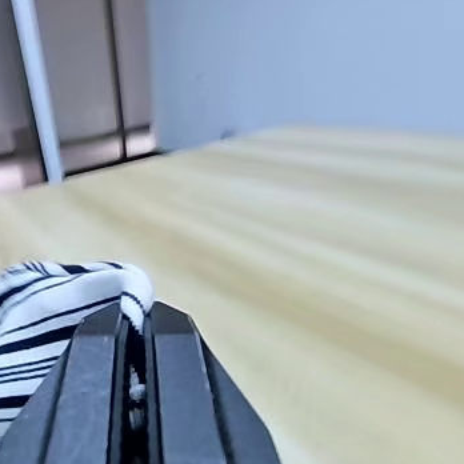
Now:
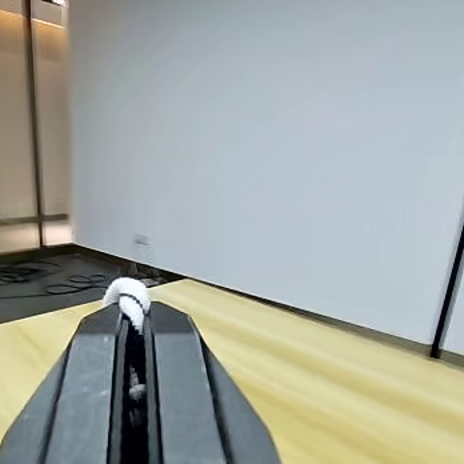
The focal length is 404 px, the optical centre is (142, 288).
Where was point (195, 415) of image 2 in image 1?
on the gripper
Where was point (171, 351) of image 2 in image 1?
on the gripper
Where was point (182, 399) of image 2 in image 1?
on the gripper
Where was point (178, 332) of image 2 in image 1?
on the gripper
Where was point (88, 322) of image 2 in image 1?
on the gripper
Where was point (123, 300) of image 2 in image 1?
on the gripper
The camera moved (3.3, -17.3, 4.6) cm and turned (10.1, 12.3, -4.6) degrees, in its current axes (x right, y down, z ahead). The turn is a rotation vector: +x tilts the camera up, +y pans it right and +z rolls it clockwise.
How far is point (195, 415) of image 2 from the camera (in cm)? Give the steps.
Match in image 1: it moves with the camera, so can't triangulate
Depth: about 6.3 cm
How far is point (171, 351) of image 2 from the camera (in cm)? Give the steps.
Match in image 1: it moves with the camera, so can't triangulate
Depth: about 7.4 cm
